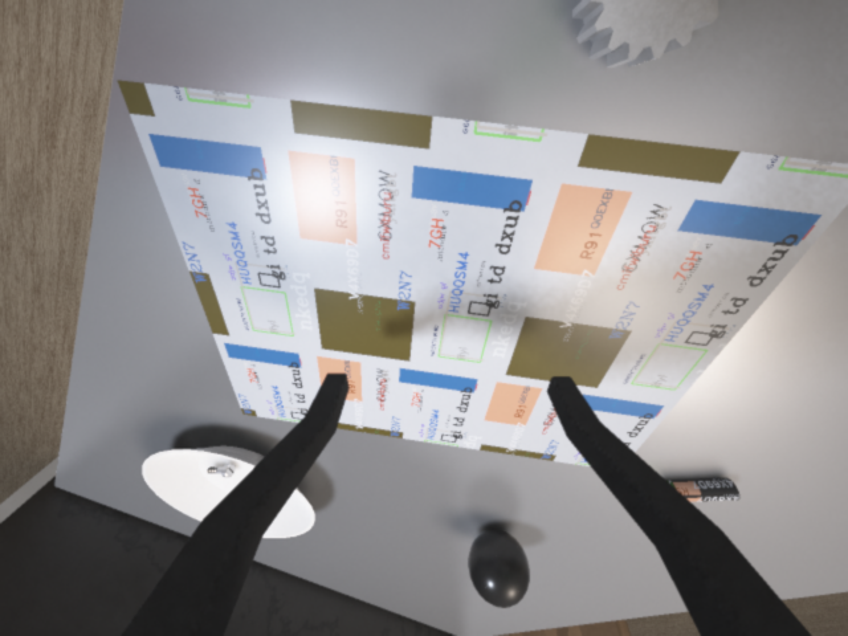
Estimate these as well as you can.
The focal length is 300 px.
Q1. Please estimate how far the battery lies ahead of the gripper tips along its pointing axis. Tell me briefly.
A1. About 1.1 centimetres.

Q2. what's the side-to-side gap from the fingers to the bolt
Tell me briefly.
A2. 19.3 centimetres to the left.

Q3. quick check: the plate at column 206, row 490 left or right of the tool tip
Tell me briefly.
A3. Left for the plate.

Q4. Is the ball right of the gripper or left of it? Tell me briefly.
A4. The ball? right.

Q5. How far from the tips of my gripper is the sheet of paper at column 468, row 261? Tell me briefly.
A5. Something like 6.1 centimetres.

